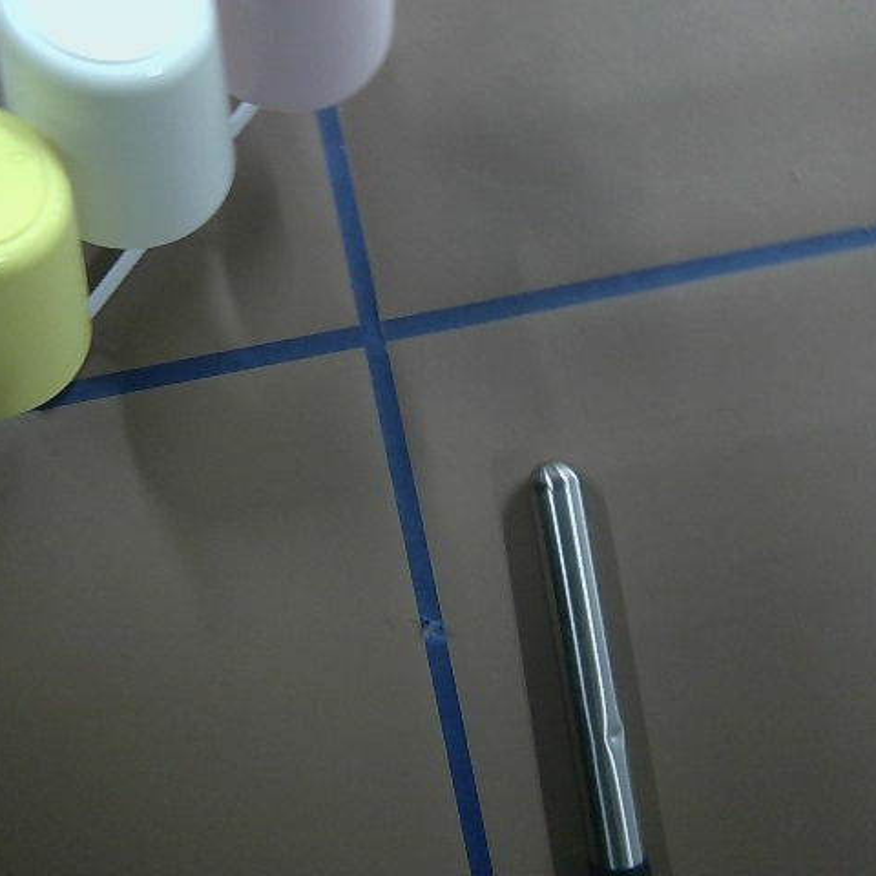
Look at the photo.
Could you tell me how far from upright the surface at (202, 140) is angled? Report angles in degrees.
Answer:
5°
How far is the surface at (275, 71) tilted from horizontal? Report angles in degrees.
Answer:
83°
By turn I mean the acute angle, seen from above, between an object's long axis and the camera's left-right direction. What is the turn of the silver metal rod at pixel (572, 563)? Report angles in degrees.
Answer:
80°
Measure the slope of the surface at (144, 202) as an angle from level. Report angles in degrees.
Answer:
73°
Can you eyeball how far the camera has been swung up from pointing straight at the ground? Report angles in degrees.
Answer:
6°
